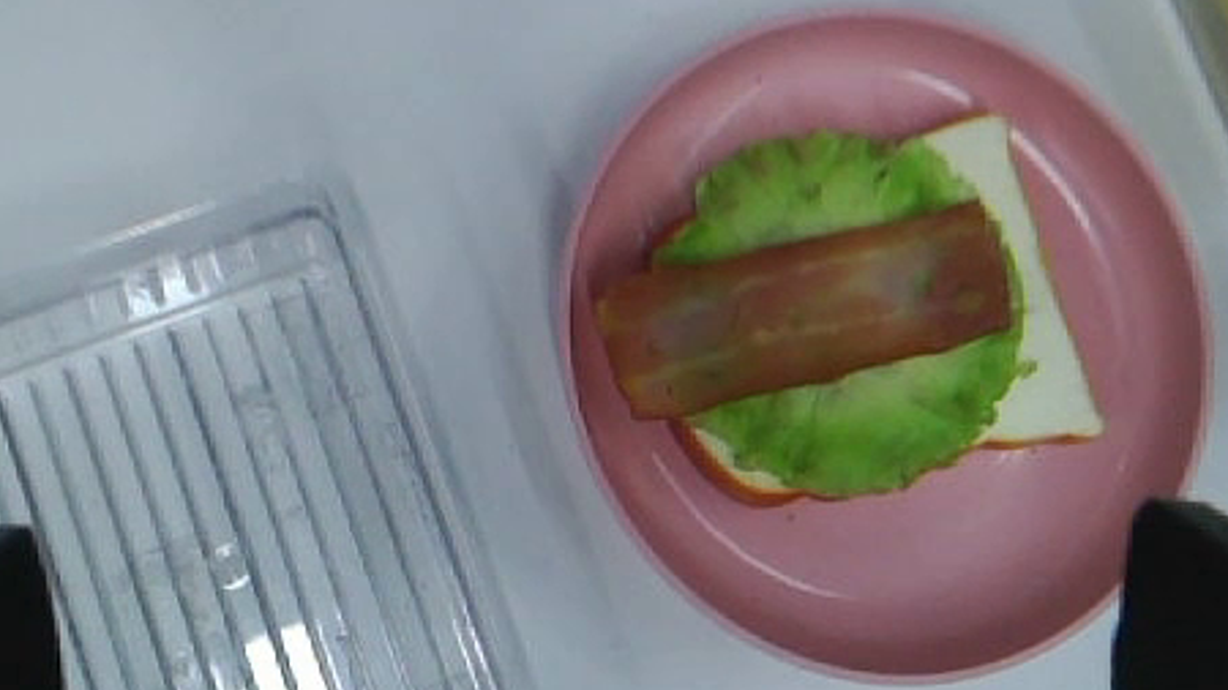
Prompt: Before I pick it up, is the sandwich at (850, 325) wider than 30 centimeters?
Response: no

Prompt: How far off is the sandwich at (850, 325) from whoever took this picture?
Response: Depth: 41.3 centimeters.

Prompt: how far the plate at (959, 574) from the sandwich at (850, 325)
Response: Somewhere around 9.3 centimeters.

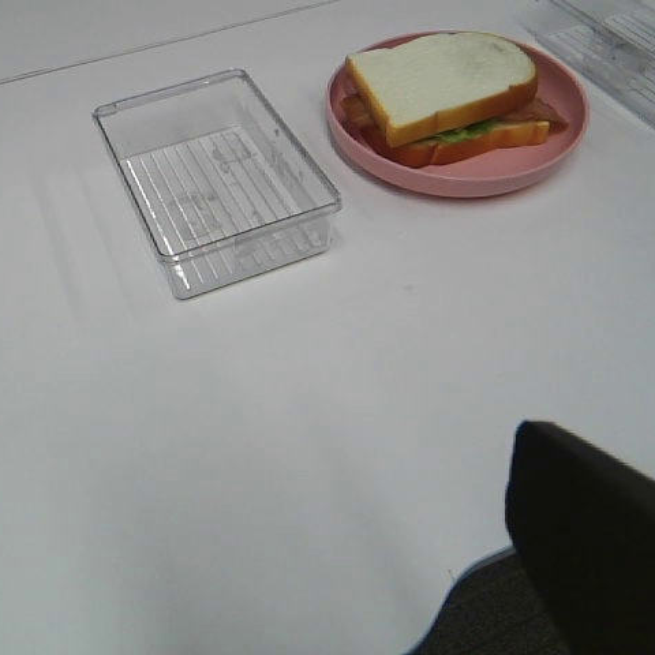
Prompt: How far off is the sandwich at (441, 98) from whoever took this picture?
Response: Depth: 52.3 centimeters.

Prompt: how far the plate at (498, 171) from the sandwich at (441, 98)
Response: Somewhere around 7.4 centimeters.

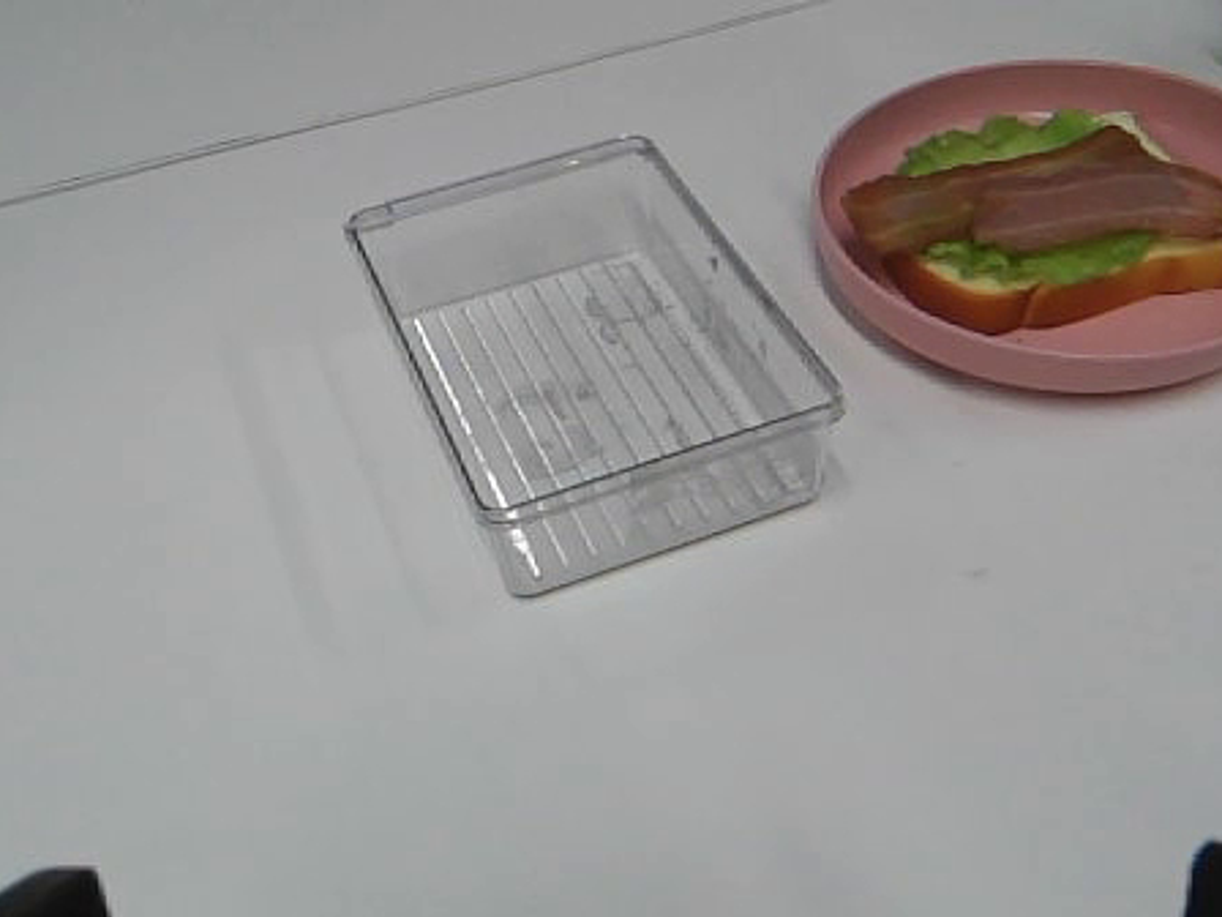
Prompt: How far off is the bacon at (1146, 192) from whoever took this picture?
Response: Depth: 54.6 centimeters.

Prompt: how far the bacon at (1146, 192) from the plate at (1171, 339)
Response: Somewhere around 6.2 centimeters.

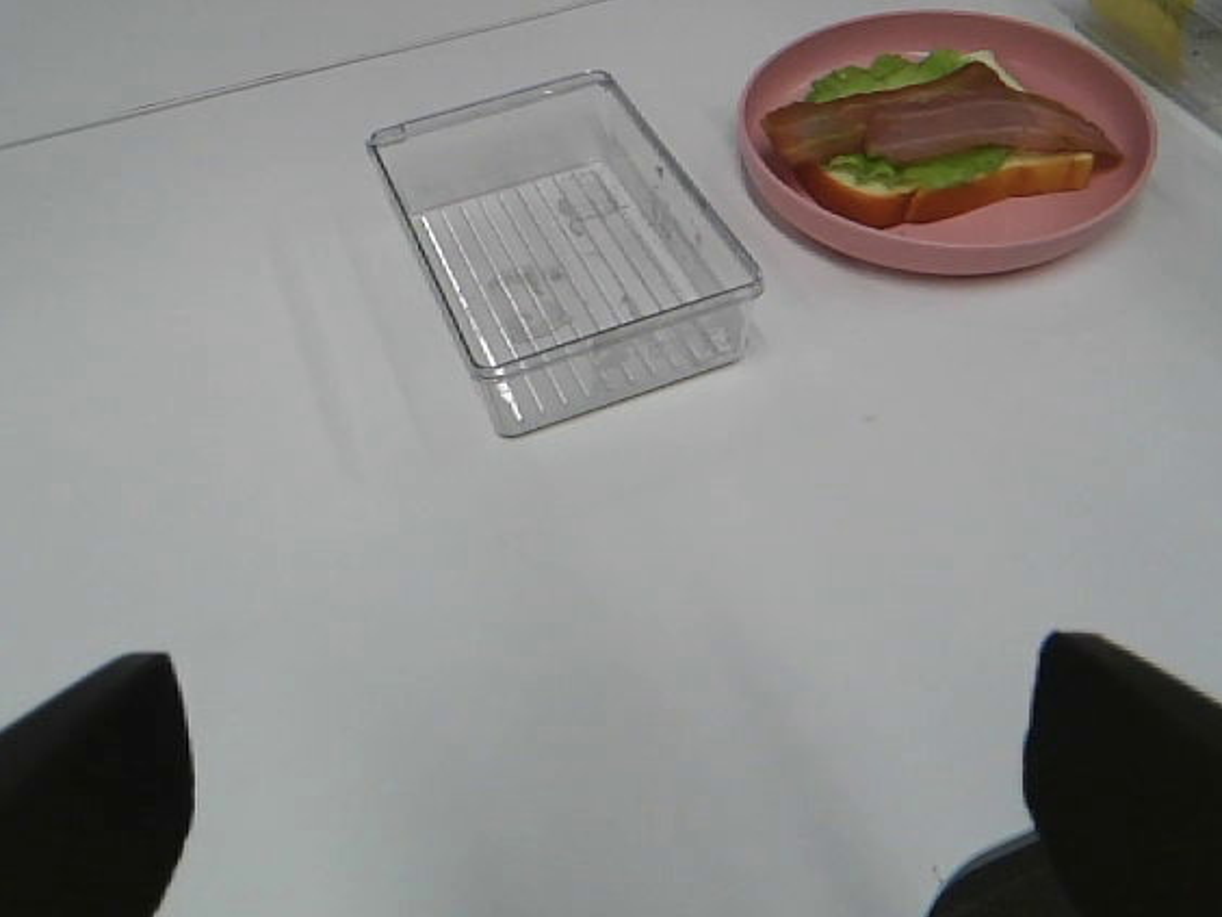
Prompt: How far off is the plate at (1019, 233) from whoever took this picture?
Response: Depth: 53.7 centimeters.

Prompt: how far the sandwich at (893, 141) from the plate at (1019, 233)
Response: Somewhere around 7.7 centimeters.

